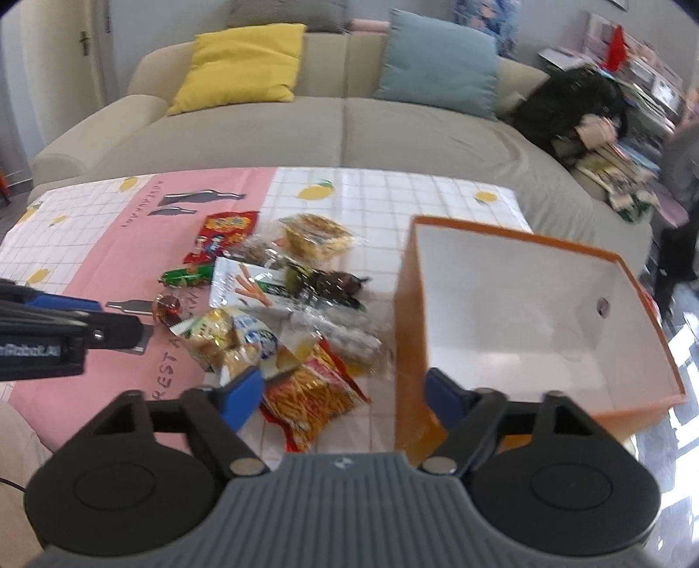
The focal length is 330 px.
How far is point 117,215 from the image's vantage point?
0.50m

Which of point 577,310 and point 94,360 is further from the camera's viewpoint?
point 577,310

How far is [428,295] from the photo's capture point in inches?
15.41

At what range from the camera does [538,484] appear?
0.04 metres

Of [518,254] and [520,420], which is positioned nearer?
[520,420]

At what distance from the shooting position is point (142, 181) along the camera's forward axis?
1.909 feet

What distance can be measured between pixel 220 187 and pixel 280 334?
0.37m

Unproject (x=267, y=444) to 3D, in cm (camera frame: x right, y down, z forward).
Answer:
(-6.9, 13.3, 26.6)

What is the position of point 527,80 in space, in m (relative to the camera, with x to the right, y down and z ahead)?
(0.751, -0.878, 0.970)

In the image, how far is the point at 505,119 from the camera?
0.98 metres

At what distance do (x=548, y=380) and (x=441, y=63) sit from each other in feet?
3.59

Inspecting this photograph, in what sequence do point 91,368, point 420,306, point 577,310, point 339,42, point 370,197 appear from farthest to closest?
point 339,42 → point 370,197 → point 577,310 → point 91,368 → point 420,306

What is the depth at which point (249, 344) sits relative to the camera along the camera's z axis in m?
0.27

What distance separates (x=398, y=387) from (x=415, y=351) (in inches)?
3.06

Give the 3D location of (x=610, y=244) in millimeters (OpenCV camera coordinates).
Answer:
(772, -145, 713)

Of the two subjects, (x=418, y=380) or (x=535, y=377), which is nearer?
(x=418, y=380)

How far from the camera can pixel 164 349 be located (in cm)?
32.1

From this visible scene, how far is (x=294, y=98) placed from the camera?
94.1 cm

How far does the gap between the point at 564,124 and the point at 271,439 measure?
1.13 metres

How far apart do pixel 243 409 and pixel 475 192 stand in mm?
624

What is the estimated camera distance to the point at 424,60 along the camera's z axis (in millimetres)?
909

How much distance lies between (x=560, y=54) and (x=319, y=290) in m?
1.56

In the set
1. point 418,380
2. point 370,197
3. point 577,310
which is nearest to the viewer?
point 418,380
